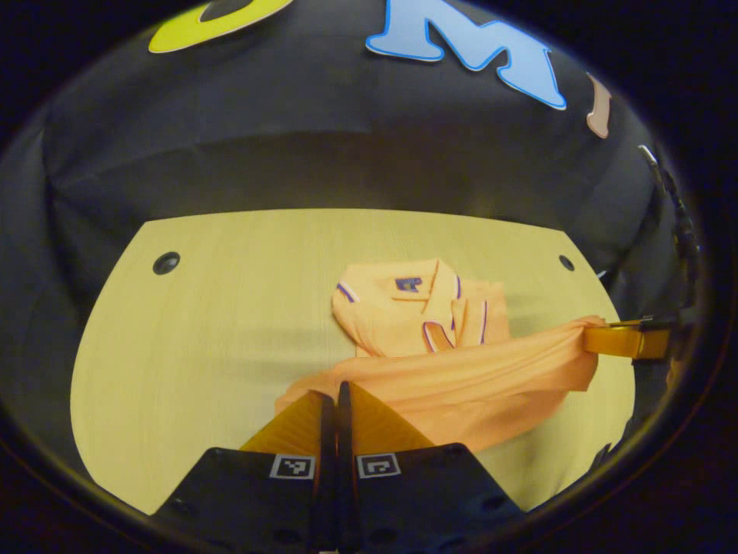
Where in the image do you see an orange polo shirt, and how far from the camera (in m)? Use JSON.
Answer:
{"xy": [416, 308], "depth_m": 0.347}

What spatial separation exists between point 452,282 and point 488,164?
294 millimetres

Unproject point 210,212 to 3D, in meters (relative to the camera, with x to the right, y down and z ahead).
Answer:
(-0.336, -0.162, 0.433)

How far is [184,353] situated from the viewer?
0.818 ft

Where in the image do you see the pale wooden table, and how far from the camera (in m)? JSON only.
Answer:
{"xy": [212, 338], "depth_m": 0.275}

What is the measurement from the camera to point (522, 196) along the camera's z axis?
48.5cm

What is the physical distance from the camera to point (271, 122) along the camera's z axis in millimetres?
305

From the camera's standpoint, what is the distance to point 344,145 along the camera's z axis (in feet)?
1.199

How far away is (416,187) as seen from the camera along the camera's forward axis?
46.0 cm

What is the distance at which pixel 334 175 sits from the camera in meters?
0.414

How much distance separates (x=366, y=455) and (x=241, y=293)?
0.333 meters

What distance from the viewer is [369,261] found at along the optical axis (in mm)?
410

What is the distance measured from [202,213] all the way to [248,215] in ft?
0.371

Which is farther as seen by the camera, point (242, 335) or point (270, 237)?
point (270, 237)

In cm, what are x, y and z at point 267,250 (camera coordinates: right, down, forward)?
(-17.5, -5.4, 40.1)

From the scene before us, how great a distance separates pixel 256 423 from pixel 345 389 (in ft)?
0.555

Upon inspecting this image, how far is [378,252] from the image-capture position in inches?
16.75

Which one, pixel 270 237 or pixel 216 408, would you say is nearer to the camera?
pixel 216 408

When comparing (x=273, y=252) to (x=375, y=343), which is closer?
(x=375, y=343)
